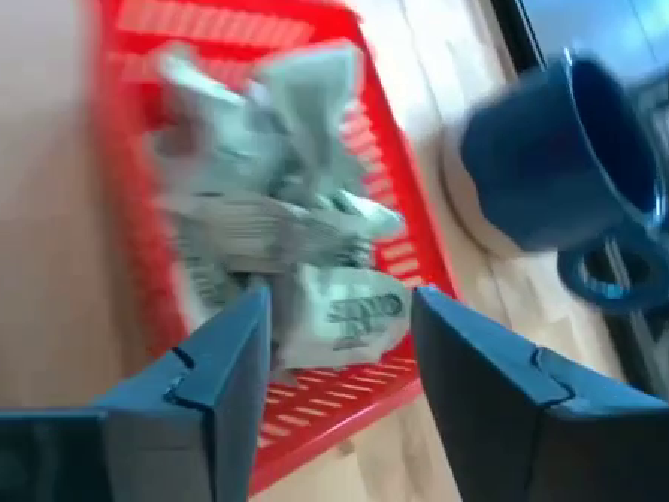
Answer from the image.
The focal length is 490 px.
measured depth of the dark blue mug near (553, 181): 24.8 cm
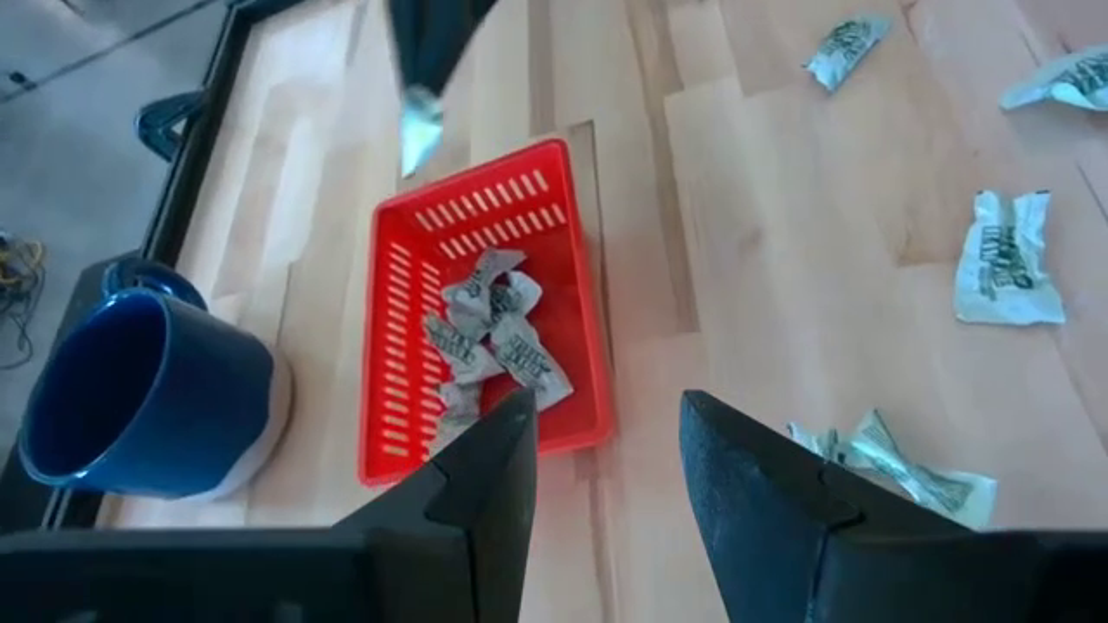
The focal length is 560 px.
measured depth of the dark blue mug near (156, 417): 26.7 cm
